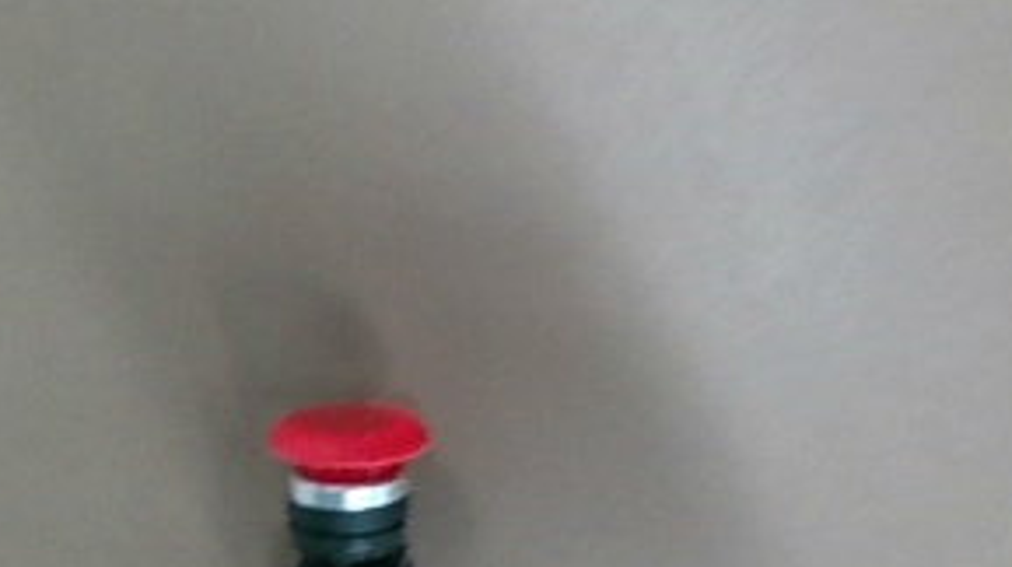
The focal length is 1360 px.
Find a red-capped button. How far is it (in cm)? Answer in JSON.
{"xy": [334, 442], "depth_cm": 31.5}
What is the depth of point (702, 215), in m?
0.352
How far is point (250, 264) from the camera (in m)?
0.345
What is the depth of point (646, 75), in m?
0.347
